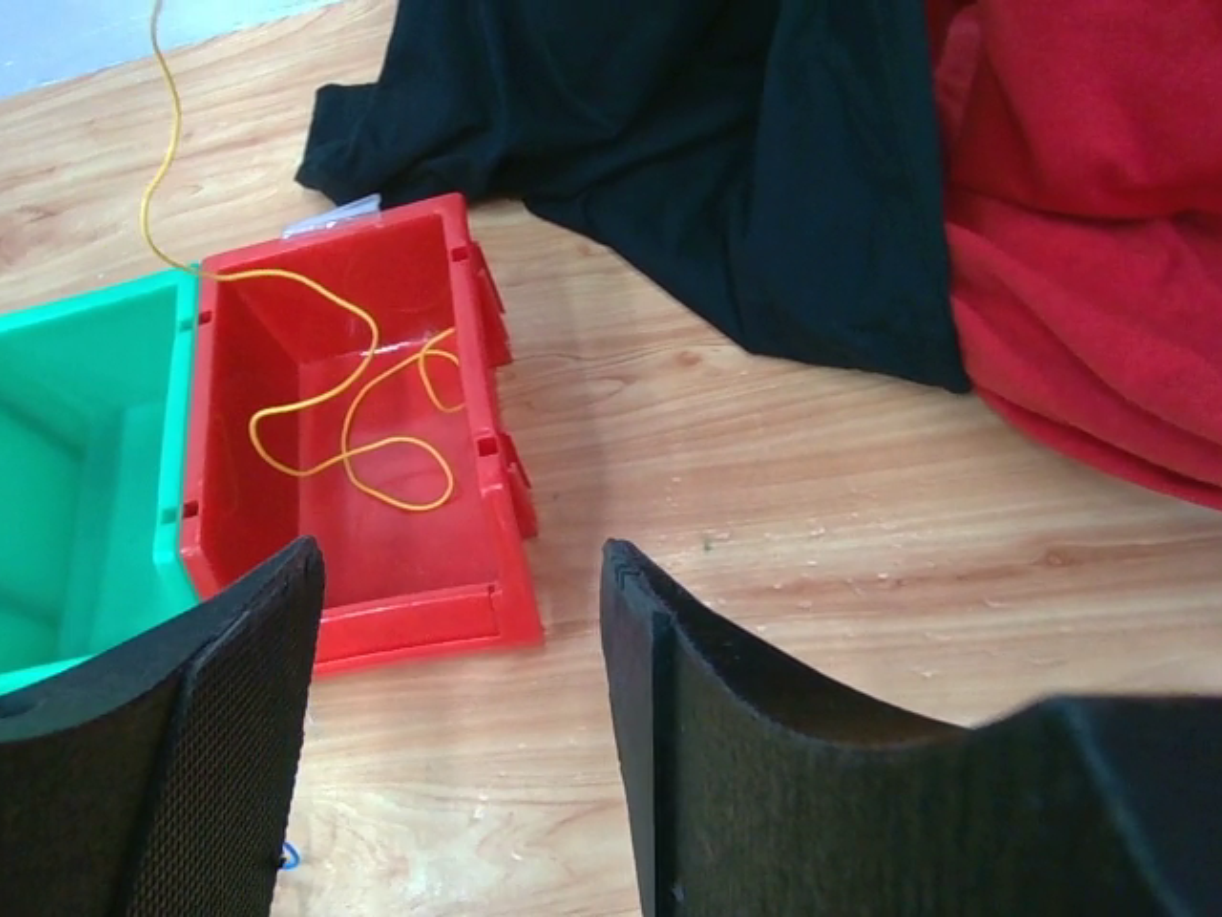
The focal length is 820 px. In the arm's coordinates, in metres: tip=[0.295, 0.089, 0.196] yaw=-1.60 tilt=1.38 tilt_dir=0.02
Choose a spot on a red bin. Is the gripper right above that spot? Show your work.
Red bin: pixel (430, 621)
Where the gripper would land: (604, 738)
Error right in the image ~ -0.056 m
Error up in the image ~ 0.037 m
Image right, in the arm's axes = (cos(yaw), sin(yaw)) = (cos(-1.60), sin(-1.60)) = (-0.029, -1.000)
Image up, in the arm's axes = (-sin(yaw), cos(yaw)) = (1.000, -0.029)
Move = error right * image right + error up * image up = -0.056 * (-0.029, -1.000) + 0.037 * (1.000, -0.029) = (0.039, 0.055) m
Target = tip + move = (0.295, 0.089) + (0.039, 0.055) = (0.334, 0.144) m
Length of the move = sqrt(0.039**2 + 0.055**2) = 0.067 m
Lined up (within 0.02 m)? 0.067 >= 0.02, so no
